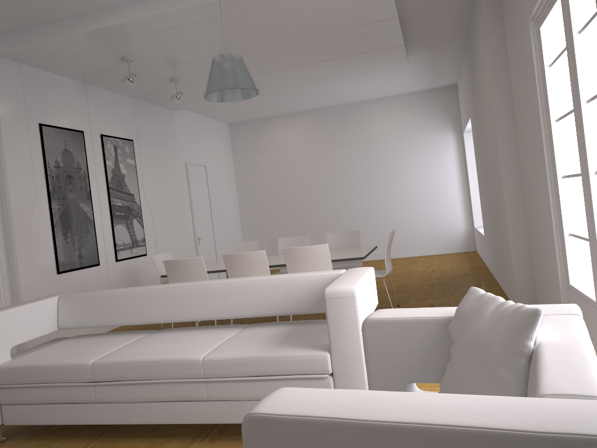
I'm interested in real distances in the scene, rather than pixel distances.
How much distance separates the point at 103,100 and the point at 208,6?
3.04 metres

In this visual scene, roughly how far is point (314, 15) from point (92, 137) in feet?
11.4

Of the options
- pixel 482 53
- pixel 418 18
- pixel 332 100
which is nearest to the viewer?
pixel 482 53

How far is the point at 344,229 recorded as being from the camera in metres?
11.6

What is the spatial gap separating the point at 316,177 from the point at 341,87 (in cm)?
251

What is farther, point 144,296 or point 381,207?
point 381,207

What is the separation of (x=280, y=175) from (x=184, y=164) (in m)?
2.73

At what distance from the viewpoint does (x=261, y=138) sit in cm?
1199

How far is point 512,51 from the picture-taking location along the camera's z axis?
4.86m

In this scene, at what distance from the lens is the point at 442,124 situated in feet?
35.9

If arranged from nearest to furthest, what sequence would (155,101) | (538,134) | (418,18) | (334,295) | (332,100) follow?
(334,295), (538,134), (418,18), (155,101), (332,100)

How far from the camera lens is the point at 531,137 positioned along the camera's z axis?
4429 millimetres

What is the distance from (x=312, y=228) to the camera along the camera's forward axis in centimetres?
1175

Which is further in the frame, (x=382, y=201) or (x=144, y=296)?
(x=382, y=201)

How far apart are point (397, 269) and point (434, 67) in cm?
366

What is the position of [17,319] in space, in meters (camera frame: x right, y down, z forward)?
(-1.96, 0.74, 3.60)

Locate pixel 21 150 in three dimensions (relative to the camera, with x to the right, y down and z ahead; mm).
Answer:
(-3072, -692, 5740)

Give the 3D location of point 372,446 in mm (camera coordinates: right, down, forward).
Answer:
(153, 483, 1071)

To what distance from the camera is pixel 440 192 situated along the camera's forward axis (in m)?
11.0

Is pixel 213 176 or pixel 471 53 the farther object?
pixel 213 176

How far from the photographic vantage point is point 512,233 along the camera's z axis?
5.27 m

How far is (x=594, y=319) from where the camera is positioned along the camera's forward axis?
3.14 meters

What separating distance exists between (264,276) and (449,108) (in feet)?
27.7
